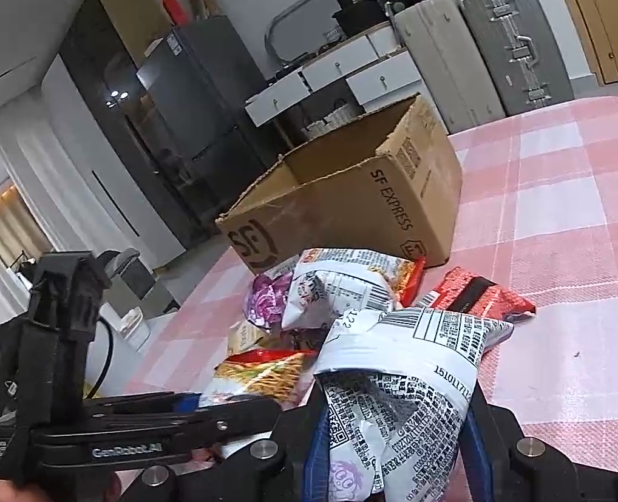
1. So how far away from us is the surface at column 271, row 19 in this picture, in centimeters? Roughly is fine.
245 cm
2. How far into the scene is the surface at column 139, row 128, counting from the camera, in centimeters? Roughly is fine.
310 cm
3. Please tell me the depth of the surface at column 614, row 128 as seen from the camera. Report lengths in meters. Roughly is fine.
0.32 m
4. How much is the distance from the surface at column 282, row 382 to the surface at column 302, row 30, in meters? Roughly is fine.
2.72 m
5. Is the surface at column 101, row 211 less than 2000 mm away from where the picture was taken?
No
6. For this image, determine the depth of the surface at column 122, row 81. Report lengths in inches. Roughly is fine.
112 in
